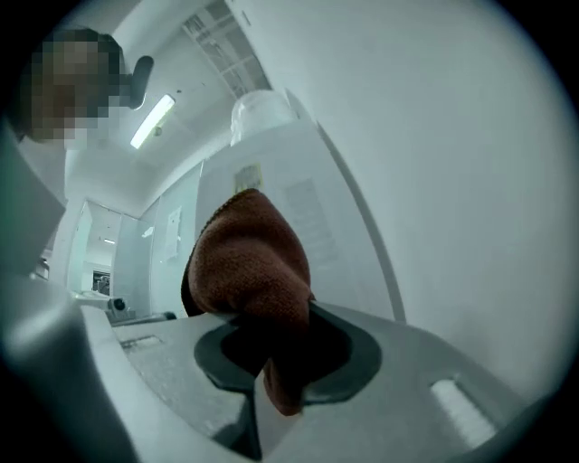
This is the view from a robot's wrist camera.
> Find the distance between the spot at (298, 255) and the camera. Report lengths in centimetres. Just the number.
10.0
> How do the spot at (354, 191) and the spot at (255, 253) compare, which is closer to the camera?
spot at (255, 253)
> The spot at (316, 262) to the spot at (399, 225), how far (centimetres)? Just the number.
9.7
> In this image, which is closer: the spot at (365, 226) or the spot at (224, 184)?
spot at (365, 226)
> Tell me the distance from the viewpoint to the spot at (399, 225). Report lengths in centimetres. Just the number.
11.1
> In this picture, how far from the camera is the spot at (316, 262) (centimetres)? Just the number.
15.8
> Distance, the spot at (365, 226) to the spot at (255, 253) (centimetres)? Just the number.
13.5
